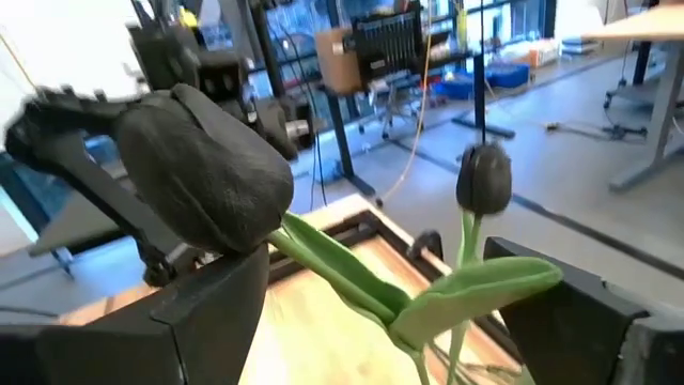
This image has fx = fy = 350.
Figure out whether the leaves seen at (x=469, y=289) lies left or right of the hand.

right

